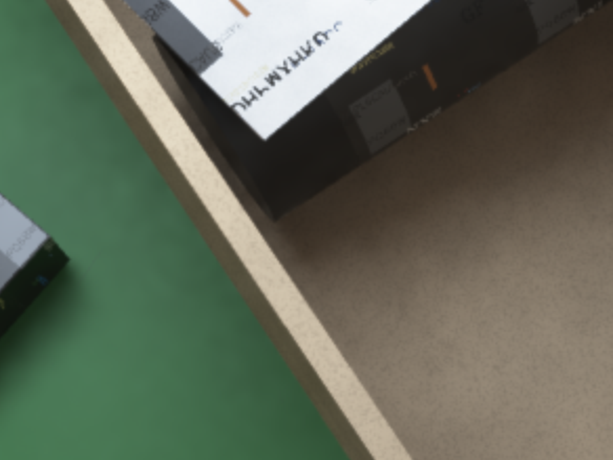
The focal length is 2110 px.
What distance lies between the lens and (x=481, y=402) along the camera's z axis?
2.773 ft

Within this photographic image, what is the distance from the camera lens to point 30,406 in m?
0.858

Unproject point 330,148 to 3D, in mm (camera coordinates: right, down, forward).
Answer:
(9, -31, 802)

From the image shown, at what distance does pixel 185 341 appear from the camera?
860mm

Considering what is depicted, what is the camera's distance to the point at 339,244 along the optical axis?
862mm

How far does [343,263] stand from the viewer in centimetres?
86.0

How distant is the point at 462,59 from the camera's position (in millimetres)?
805

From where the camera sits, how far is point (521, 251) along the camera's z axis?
857 mm

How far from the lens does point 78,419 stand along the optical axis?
33.69 inches

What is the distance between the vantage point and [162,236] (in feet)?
2.853
